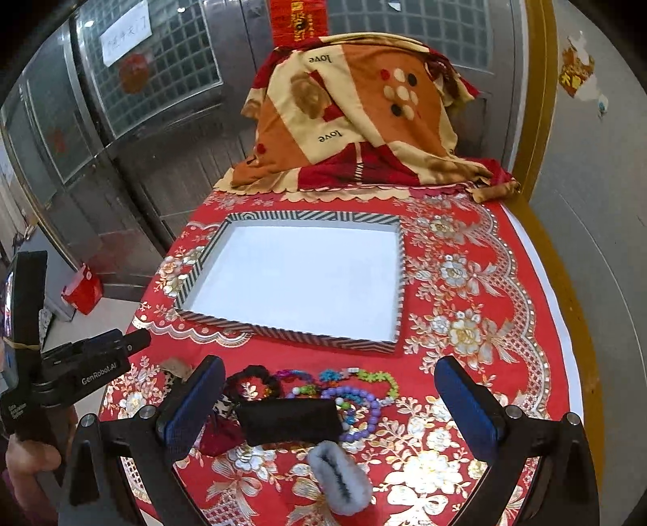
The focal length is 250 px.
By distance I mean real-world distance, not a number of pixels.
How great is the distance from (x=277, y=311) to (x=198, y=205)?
0.922 metres

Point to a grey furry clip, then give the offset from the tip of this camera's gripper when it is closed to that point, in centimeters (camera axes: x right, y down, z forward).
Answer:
[339,481], offset (1.1, 14.4, 5.0)

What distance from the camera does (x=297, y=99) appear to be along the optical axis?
1.608 ft

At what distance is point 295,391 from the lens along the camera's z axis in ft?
0.895

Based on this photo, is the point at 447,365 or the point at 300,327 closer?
the point at 447,365

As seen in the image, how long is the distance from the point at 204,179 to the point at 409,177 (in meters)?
0.808

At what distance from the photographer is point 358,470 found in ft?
0.642

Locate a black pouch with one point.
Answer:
[287, 421]

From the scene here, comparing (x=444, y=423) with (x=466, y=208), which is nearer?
(x=444, y=423)

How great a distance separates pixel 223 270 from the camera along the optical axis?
0.415 metres

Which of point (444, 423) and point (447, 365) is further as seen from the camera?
point (444, 423)

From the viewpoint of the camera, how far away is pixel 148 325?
36.4cm

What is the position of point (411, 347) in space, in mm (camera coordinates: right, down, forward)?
(106, 76, 295)

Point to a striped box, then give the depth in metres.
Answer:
[307, 275], 0.383 metres

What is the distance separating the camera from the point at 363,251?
0.399 m

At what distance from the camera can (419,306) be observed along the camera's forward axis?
1.080ft

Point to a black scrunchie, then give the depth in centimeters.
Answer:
[253, 380], 29.3 centimeters

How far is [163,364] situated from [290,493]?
237 millimetres

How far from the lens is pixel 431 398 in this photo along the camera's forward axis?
0.251 metres

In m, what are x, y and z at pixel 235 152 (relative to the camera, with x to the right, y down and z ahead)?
(-0.331, -0.493, 0.777)

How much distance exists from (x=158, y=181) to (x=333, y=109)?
0.874 m
